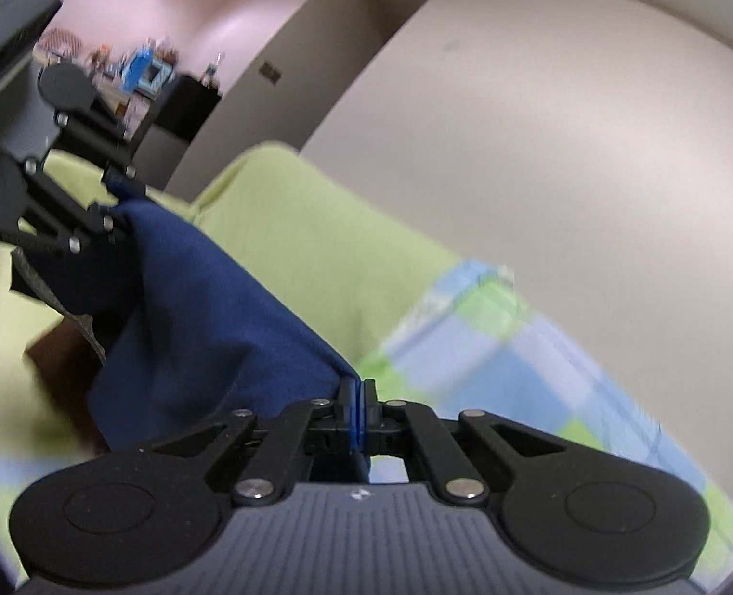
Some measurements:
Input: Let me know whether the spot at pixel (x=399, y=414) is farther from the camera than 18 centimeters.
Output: No
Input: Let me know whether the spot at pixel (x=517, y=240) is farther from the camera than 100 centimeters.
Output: No
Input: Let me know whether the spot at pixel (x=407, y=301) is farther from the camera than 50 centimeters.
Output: Yes
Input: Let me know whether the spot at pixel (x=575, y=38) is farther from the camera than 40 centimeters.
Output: Yes
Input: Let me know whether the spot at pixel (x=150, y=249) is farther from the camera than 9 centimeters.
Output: Yes
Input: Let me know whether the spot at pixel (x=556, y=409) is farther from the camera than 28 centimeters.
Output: Yes
